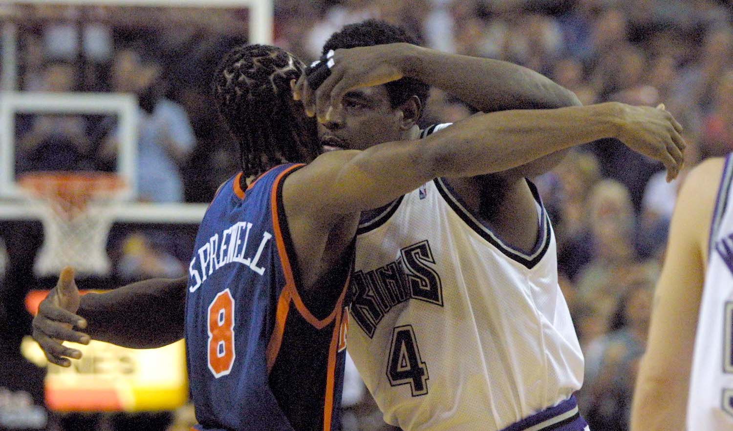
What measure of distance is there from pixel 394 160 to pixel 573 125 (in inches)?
19.8

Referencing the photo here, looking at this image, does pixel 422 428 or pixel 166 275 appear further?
pixel 166 275

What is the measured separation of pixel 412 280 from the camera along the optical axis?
651 centimetres

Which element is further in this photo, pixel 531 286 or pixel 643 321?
pixel 643 321

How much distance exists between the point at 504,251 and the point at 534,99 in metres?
0.73

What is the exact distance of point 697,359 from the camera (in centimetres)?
486

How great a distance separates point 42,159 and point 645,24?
8.60 m

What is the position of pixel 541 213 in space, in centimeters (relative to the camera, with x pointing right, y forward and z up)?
(59, 674, 1)

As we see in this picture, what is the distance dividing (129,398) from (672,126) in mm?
12160

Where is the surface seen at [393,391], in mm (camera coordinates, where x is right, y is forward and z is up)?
(90, 6715, -594)

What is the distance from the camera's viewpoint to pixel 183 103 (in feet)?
58.0

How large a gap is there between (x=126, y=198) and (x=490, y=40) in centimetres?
590

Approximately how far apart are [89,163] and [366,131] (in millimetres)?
11113

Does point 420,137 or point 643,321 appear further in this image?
point 643,321

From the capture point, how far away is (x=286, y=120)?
6.24m

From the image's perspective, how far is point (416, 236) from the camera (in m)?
6.53

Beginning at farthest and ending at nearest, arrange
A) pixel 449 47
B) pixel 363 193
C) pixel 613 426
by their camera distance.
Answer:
pixel 449 47 → pixel 613 426 → pixel 363 193

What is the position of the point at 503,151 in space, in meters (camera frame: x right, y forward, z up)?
(0.37, 5.47, 0.18)

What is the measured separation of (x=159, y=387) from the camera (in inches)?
685

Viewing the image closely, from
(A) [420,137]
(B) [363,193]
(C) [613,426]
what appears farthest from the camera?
(C) [613,426]

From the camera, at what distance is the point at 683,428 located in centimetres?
589

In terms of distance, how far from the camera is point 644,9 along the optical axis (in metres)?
23.5

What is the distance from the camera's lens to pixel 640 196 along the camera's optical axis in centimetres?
1928
